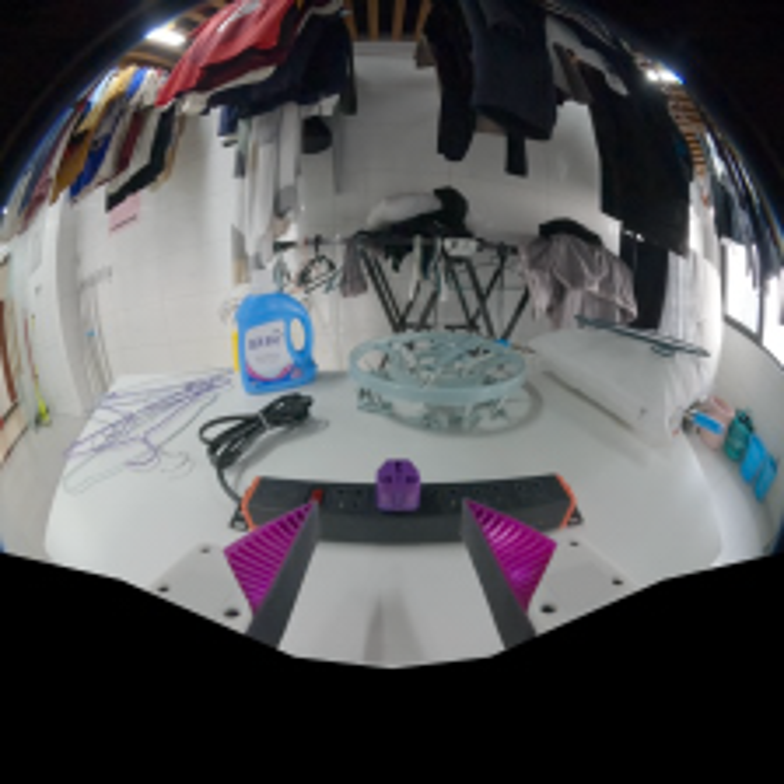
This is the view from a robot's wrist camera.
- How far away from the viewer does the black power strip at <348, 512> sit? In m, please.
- 0.256 m
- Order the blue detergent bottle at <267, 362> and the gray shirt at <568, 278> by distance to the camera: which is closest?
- the blue detergent bottle
